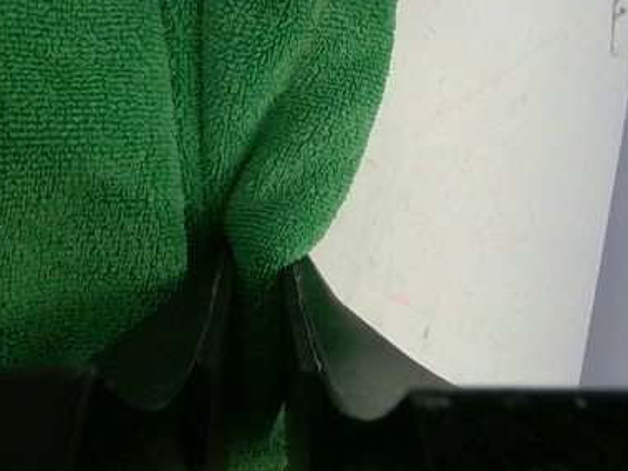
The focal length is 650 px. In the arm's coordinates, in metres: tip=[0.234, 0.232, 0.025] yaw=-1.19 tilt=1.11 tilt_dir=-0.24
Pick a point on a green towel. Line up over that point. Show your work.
Green towel: at (57, 24)
Where the gripper would land: (226, 256)
Error right in the image ≈ -0.050 m
Error up in the image ≈ 0.047 m
Image right, in the arm's axes = (cos(yaw), sin(yaw)) = (cos(-1.19), sin(-1.19)) = (0.372, -0.928)
Image up, in the arm's axes = (-sin(yaw), cos(yaw)) = (0.928, 0.372)
Move = error right × image right + error up × image up = -0.050 × (0.372, -0.928) + 0.047 × (0.928, 0.372) = (0.025, 0.064) m
New position = tip + move = (0.234, 0.232) + (0.025, 0.064) = (0.259, 0.296) m
Distance to move = √(0.025² + 0.064²) = 0.069 m
Lined up before the move (within 0.02 m)? 0.069 ≥ 0.02, so no
